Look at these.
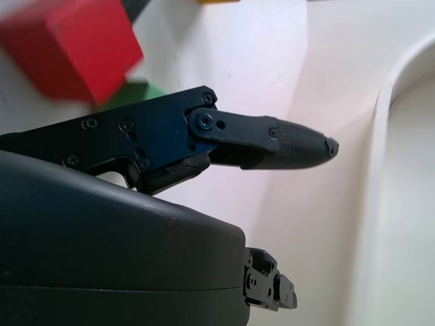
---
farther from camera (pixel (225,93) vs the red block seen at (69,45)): Pixel (225,93)
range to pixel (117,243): 58 mm
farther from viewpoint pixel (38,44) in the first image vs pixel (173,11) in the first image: Pixel (173,11) in the first image
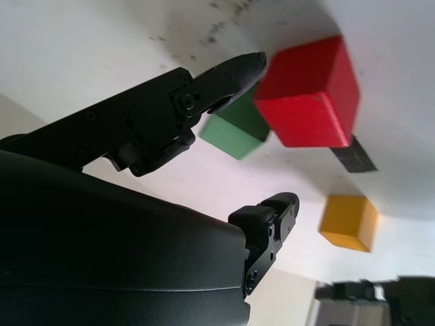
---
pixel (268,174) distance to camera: 332 mm
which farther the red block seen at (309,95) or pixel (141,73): Pixel (141,73)
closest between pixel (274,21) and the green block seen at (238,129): Pixel (274,21)
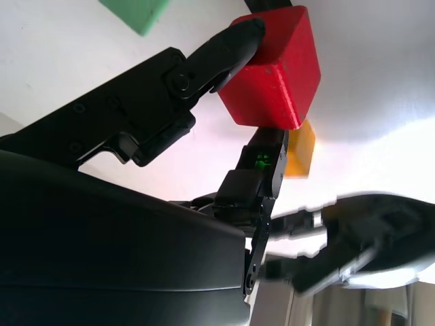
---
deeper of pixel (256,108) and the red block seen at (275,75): Pixel (256,108)
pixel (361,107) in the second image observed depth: 196 mm
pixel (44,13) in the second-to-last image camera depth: 262 mm
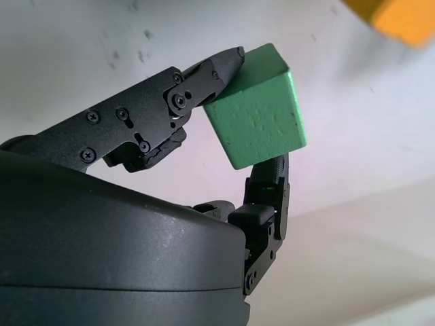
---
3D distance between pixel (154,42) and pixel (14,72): 103 mm
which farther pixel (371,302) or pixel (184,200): Pixel (371,302)
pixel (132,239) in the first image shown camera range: 61 mm
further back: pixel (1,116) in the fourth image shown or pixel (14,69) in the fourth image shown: Pixel (1,116) in the fourth image shown
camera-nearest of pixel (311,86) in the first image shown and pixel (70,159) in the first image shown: Pixel (70,159) in the first image shown
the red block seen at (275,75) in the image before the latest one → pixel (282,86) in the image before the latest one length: 6 mm
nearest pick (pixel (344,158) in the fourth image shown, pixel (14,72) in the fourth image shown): Pixel (14,72) in the fourth image shown
